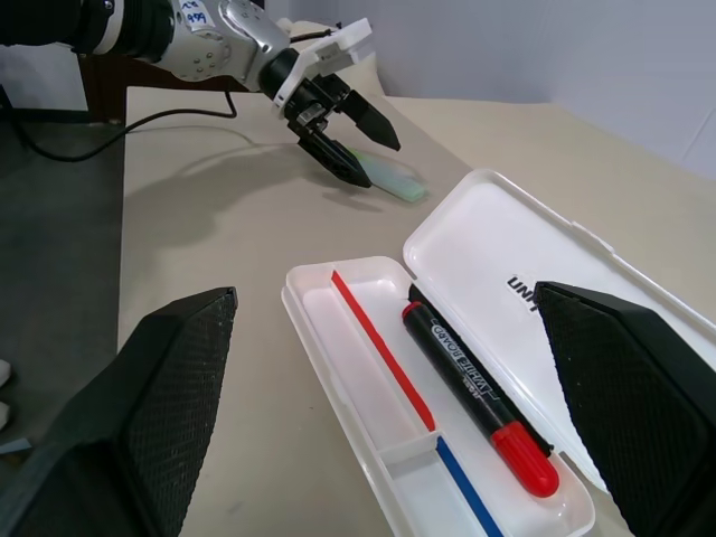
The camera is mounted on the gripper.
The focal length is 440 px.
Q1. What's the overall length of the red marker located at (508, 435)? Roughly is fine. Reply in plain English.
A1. The maximum extent of the red marker located at (508, 435) is roughly 5 in.

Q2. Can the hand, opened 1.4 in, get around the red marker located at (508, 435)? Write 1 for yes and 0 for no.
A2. 1

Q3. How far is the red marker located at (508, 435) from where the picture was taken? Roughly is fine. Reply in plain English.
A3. In this image, the depth of the red marker located at (508, 435) is roughly 9 in.

